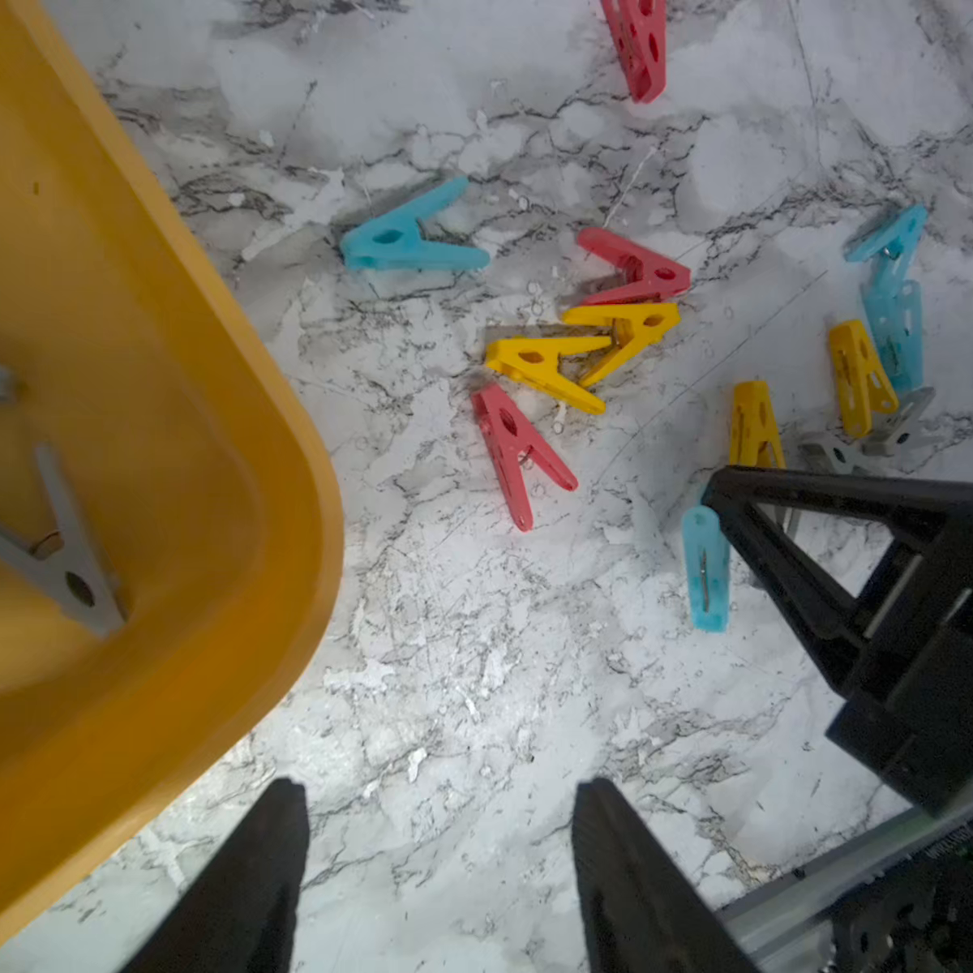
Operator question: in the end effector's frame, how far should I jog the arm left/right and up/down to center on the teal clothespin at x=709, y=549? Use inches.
4.3 in right; 1.0 in down

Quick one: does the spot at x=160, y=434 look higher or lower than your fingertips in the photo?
Higher

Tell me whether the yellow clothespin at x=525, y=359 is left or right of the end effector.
Right

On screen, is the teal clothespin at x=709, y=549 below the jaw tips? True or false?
False

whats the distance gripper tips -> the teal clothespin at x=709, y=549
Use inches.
6.4 in

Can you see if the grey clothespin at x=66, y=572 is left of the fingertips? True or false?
True

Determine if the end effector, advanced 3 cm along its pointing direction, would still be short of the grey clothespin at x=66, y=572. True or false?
True

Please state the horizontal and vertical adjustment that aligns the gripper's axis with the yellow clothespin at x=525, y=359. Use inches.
1.5 in right; 1.4 in up

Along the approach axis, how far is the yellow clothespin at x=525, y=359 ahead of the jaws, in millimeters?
152 mm

